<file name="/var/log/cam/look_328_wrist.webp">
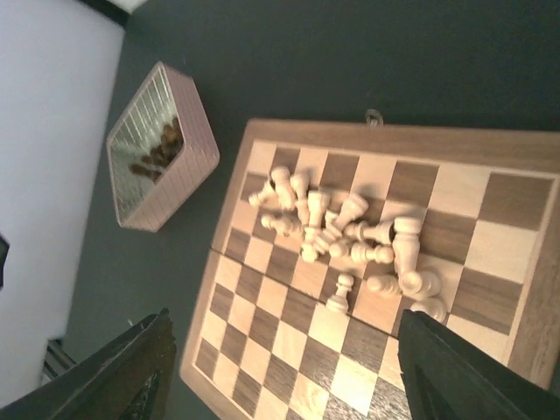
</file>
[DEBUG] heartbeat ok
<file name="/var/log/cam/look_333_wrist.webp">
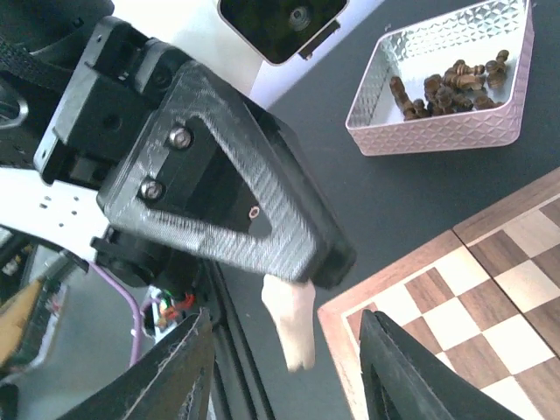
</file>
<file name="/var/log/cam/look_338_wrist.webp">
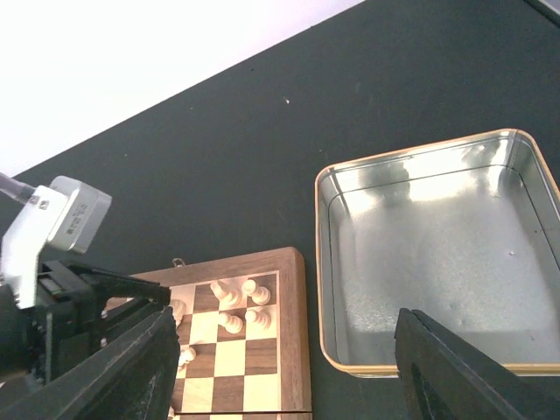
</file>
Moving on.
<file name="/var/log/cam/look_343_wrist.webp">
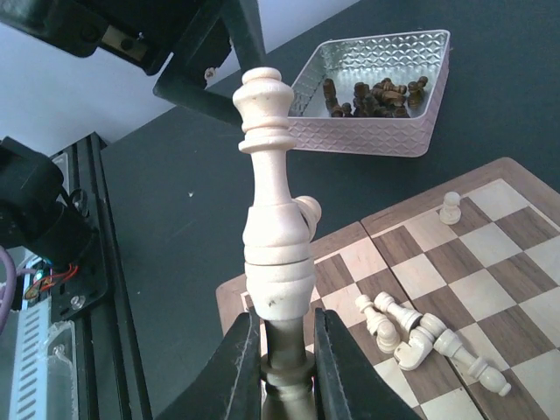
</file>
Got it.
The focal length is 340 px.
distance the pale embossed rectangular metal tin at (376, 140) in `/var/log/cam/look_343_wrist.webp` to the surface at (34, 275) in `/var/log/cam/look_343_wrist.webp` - 45 centimetres
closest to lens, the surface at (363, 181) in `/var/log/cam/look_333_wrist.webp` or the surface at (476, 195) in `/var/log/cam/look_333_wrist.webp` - the surface at (476, 195) in `/var/log/cam/look_333_wrist.webp`
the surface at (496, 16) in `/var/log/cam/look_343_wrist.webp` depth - 48 centimetres
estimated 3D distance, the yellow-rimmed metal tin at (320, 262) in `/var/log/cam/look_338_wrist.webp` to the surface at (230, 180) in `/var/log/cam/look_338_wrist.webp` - 21 centimetres
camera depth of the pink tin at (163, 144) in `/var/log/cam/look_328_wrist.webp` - 49 centimetres
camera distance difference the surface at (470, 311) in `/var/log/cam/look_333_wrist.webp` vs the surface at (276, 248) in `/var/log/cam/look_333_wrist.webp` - 16 centimetres
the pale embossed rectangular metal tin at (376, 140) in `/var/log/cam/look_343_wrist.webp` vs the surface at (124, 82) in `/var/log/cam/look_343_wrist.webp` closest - the pale embossed rectangular metal tin at (376, 140) in `/var/log/cam/look_343_wrist.webp`
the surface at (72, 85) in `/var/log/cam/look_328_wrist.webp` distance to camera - 74 centimetres
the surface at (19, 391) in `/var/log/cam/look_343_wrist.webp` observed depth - 33 centimetres
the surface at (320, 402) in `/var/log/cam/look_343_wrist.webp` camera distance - 8 centimetres
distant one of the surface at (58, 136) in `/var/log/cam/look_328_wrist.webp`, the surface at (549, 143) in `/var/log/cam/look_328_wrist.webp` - the surface at (58, 136) in `/var/log/cam/look_328_wrist.webp`
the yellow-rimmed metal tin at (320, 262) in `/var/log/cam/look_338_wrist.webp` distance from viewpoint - 29 centimetres
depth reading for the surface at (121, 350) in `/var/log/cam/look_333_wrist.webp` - 51 centimetres
